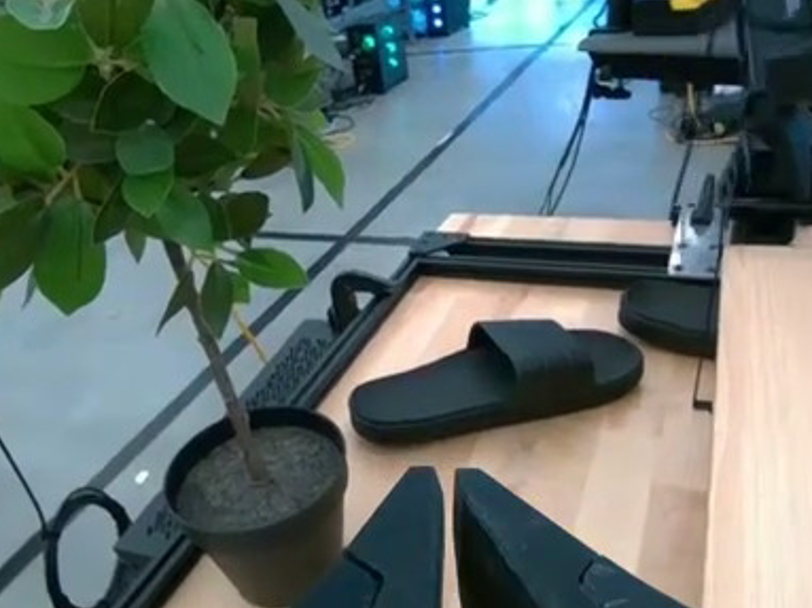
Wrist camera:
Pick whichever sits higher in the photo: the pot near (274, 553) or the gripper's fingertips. The gripper's fingertips
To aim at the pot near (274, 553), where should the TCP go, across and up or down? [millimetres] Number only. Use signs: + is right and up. (-76, -194)
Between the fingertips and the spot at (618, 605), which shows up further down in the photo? The spot at (618, 605)
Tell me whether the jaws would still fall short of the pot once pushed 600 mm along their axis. No
